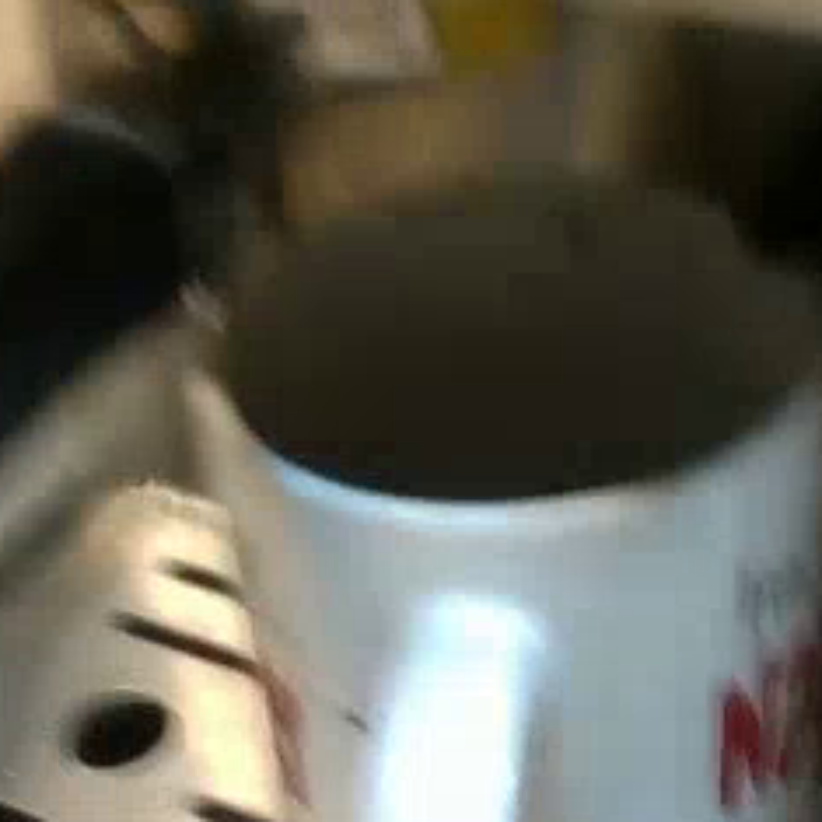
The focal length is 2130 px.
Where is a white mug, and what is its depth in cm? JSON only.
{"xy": [515, 424], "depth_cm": 31.3}
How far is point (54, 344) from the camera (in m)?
0.25
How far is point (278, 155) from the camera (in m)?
0.31
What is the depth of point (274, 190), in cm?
30.8
